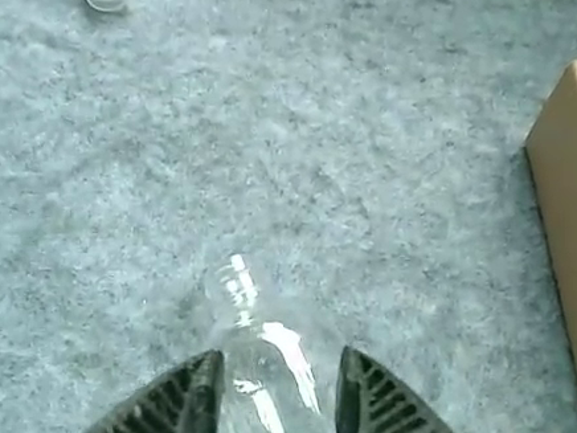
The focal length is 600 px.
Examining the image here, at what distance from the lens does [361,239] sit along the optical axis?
20.0 cm

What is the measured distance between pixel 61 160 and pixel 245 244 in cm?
7.2

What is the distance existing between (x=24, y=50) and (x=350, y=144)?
129 millimetres

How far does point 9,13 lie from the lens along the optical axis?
23.9 centimetres

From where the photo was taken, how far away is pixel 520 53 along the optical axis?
0.798 ft

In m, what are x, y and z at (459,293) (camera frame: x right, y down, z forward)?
(0.055, 0.025, 0.192)

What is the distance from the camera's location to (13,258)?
190mm

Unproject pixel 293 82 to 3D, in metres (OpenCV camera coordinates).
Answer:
(0.002, -0.051, 0.230)

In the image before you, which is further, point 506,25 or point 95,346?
point 506,25

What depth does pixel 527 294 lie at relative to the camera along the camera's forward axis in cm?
19.3

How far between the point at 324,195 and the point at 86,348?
92 millimetres

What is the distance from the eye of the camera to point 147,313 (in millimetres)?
183

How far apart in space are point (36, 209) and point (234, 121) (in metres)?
0.075

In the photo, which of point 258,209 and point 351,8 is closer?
point 258,209

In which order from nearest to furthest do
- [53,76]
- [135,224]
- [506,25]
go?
[135,224] < [53,76] < [506,25]

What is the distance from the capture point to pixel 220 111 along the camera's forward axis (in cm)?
22.2

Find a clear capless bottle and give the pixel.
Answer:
(265, 392)

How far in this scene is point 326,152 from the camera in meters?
0.216
